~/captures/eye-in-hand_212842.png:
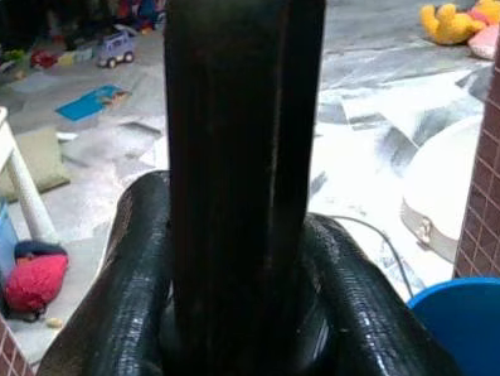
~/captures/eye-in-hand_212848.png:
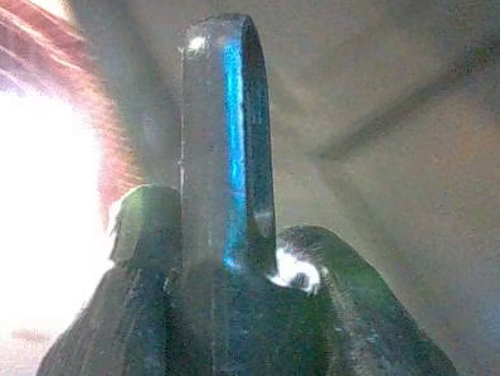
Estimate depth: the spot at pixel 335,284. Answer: 0.069 meters
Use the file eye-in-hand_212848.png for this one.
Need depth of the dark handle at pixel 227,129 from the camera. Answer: 0.073 meters
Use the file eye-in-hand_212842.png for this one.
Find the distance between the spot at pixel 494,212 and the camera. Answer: 0.857 meters
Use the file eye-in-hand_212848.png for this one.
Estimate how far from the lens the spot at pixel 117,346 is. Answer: 0.056 meters
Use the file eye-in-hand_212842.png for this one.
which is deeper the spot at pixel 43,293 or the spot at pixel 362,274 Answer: the spot at pixel 43,293
